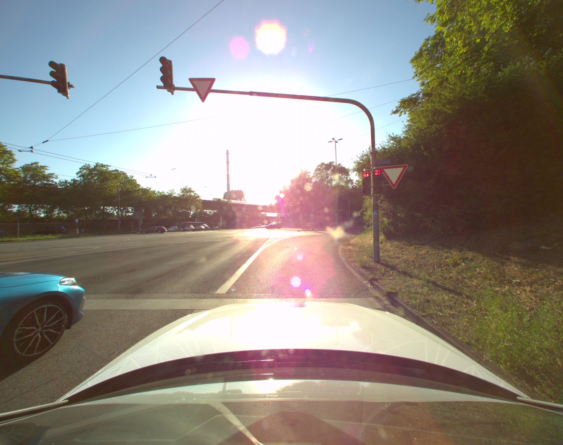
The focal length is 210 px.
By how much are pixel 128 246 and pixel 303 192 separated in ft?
209

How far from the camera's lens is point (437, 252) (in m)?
6.51

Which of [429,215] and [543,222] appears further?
[429,215]

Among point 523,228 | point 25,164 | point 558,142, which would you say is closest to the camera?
point 523,228

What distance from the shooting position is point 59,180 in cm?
5934

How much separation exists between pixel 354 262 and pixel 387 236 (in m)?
4.87

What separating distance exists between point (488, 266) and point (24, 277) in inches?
312

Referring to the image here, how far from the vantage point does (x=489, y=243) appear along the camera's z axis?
5621 millimetres

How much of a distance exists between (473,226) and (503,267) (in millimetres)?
2774

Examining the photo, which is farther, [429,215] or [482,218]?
[429,215]

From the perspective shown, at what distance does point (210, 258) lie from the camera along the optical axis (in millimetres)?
9159

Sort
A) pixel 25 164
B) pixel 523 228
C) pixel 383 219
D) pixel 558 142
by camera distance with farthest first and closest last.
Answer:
pixel 25 164 > pixel 383 219 > pixel 558 142 > pixel 523 228

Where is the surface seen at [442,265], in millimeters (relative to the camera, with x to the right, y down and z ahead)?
(4167, 1166, 5599)

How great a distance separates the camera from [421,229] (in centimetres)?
952

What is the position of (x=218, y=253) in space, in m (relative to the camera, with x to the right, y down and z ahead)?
(-3.39, 1.60, 10.69)

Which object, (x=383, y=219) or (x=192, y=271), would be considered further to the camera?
(x=383, y=219)

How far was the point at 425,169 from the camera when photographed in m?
7.37

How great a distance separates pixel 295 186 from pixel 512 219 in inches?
2929

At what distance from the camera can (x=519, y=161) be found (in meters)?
6.14

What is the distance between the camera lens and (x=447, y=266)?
536 centimetres

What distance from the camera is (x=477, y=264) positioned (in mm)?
4924

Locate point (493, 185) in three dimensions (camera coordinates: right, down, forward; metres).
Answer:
(6.59, -1.11, 6.67)

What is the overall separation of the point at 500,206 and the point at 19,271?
10313mm
